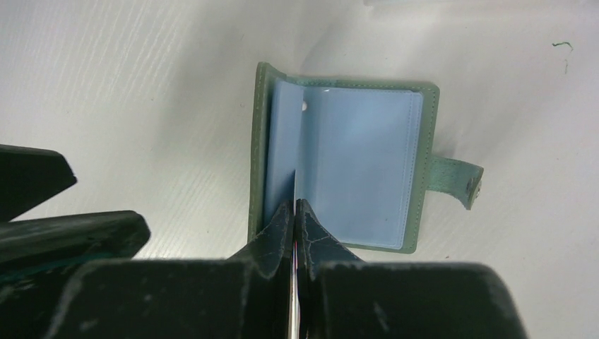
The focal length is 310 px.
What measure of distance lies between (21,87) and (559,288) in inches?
14.64

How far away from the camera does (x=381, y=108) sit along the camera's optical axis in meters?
0.177

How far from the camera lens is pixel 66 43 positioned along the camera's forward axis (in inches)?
7.36

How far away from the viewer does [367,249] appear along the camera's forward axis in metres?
0.199

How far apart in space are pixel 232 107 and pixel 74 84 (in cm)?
10.3

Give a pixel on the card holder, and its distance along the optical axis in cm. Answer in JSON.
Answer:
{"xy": [360, 169], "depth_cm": 18.6}

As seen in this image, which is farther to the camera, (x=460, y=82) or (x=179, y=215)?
(x=179, y=215)

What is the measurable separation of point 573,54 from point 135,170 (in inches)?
10.54

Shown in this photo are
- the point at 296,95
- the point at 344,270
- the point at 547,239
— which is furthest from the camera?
the point at 547,239

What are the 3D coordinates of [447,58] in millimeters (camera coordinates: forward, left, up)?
(170, -84, 63)

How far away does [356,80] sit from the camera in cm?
17.7

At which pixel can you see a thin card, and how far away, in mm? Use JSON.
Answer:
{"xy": [294, 185], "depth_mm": 171}

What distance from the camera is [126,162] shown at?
202mm

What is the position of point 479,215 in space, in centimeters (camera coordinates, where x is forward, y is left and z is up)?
(19.0, -11.4, -2.8)

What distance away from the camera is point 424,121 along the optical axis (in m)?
0.178

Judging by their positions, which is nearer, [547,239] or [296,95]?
[296,95]

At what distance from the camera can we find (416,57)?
0.171 meters

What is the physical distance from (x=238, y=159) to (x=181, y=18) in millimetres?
89

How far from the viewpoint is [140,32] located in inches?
7.14

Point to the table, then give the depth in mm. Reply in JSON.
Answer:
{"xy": [106, 85], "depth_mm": 191}
